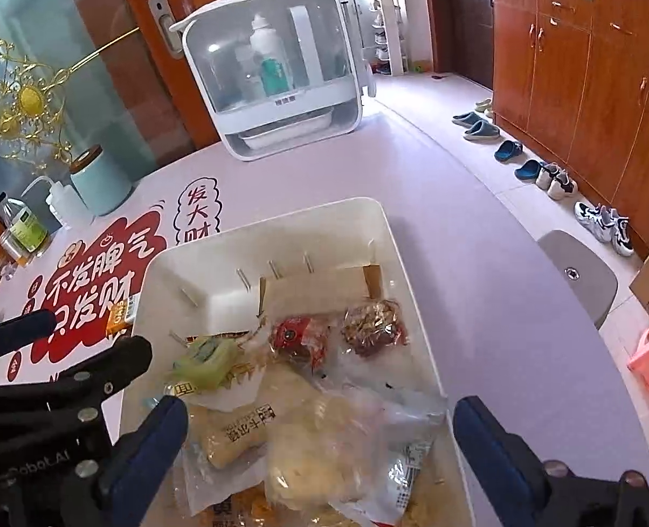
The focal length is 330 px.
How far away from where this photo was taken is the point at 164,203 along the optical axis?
0.556 metres

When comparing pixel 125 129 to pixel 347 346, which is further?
pixel 125 129

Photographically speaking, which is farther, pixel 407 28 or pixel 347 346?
pixel 407 28

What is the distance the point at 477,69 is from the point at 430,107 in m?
0.838

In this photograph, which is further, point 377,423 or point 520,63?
point 520,63

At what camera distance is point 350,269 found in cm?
35.0

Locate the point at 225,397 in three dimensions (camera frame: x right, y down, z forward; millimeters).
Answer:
(-75, 99, 225)

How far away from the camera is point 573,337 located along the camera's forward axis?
0.844 feet

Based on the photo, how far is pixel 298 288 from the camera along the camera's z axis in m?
0.347

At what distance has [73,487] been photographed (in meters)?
0.048

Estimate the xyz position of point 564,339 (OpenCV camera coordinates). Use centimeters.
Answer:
(24.1, 6.7, 25.9)

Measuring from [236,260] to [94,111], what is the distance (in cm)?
59.0

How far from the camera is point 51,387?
82mm

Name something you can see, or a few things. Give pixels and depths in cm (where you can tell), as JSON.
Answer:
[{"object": "green packet", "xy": [204, 358], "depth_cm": 27.1}, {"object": "bin", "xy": [264, 217]}, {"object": "red packet", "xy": [299, 334], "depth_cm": 26.5}]

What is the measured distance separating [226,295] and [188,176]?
1.130 ft

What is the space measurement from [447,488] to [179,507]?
0.228 meters

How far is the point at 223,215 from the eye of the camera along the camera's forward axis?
483mm

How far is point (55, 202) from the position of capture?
529 mm
